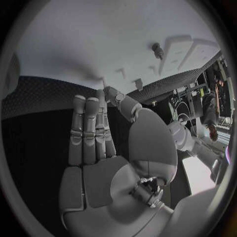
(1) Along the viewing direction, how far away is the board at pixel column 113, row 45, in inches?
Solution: About 2.4 inches from the camera.
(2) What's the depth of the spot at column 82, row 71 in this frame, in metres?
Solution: It's 0.084 metres away.
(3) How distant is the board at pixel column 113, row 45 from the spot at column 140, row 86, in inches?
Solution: About 4.8 inches.
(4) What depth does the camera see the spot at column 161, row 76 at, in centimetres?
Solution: Maybe 17.5 centimetres.
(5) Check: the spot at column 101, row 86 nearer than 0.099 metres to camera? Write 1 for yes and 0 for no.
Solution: 0
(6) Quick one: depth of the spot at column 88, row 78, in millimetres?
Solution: Looks like 105 millimetres.
